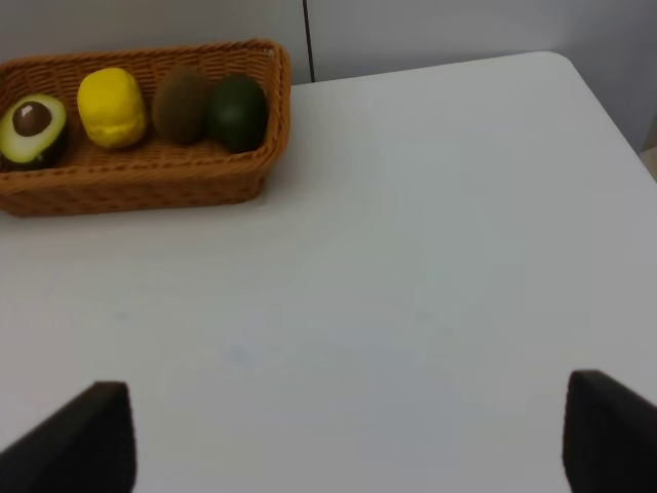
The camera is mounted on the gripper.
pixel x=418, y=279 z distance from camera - 19 in
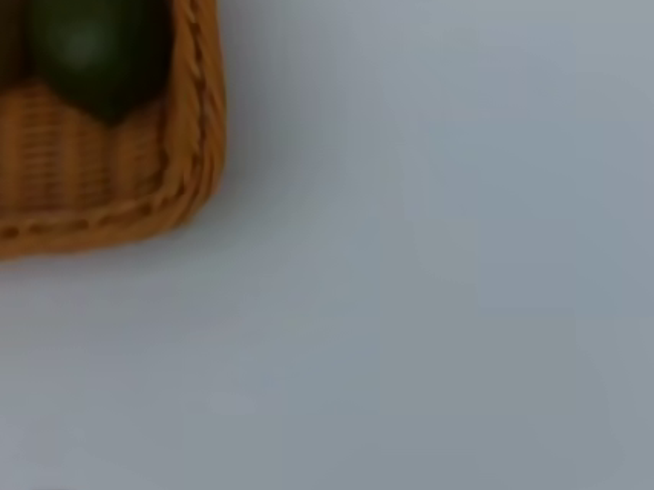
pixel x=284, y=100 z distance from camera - 17 in
